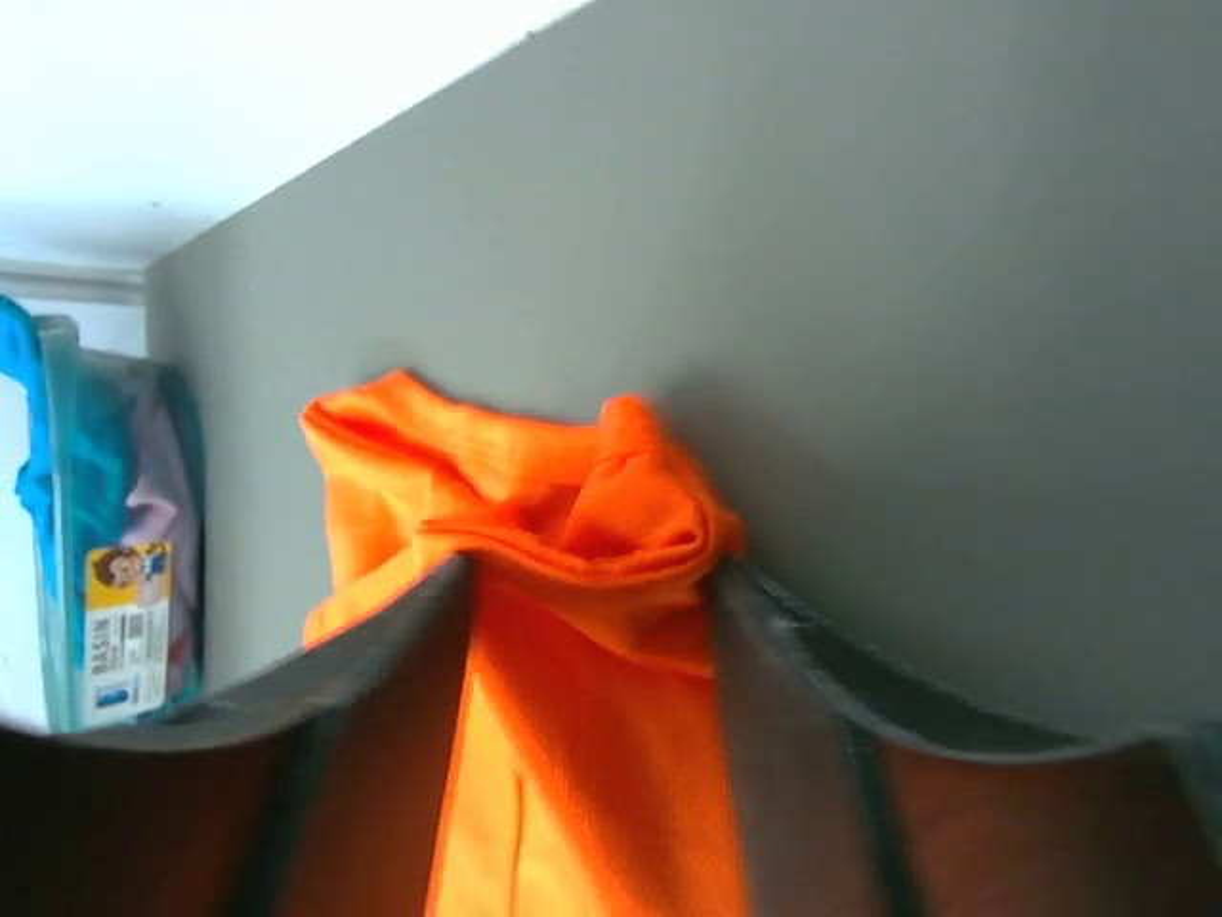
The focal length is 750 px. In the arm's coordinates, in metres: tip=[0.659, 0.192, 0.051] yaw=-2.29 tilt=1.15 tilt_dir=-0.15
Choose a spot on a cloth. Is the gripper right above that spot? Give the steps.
Cloth: at (594, 554)
Going straight down, the gripper lands at: (592, 566)
Offset right in the picture ≈ -0.001 m
Offset up in the picture ≈ 0.002 m
Picture right, in the arm's axes = (cos(yaw), sin(yaw)) = (cos(-2.29), sin(-2.29)) = (-0.659, -0.752)
Picture up, in the arm's axes = (-sin(yaw), cos(yaw)) = (0.752, -0.659)
Move = offset right × picture right + offset up × picture up = -0.001 × (-0.659, -0.752) + 0.002 × (0.752, -0.659) = (0.002, -0.001) m
Target = tip + move = (0.659, 0.192) + (0.002, -0.001) = (0.661, 0.191) m
Length of the move = √(0.002² + (-0.001)²) = 0.002 m
Lined up (within 0.02 m)? 0.002 < 0.02, so yes
